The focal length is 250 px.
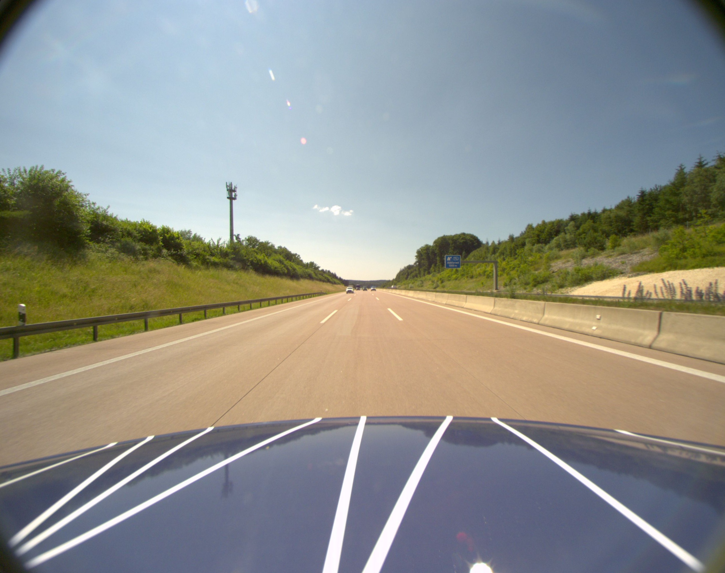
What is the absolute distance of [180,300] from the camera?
1811cm

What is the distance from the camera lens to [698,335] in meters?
4.86

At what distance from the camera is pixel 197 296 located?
20073mm

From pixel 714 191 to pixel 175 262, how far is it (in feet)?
269

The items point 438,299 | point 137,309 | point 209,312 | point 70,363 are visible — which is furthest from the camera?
point 438,299

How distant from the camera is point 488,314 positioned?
12.8m

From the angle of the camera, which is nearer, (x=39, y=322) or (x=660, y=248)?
(x=39, y=322)

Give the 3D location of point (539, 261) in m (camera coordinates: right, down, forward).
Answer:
(42.79, -6.73, 62.02)

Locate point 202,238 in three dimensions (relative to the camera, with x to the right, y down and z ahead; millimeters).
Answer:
(-26290, -8322, 41483)

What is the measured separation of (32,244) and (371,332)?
2085 centimetres

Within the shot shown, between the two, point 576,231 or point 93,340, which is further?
point 576,231

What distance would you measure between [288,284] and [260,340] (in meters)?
47.0

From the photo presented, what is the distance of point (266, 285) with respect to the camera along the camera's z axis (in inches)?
1569

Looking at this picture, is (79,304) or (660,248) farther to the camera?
(660,248)

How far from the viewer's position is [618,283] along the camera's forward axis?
3189 centimetres

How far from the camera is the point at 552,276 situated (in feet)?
156

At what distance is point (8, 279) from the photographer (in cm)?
1128

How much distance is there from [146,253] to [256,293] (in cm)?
1092

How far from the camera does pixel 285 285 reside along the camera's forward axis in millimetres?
48815

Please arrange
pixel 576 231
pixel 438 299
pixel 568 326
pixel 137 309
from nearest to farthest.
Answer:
1. pixel 568 326
2. pixel 137 309
3. pixel 438 299
4. pixel 576 231

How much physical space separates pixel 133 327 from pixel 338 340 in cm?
1096

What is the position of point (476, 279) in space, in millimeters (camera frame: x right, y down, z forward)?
(34549, -2908, 77886)

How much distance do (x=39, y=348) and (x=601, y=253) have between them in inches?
2620
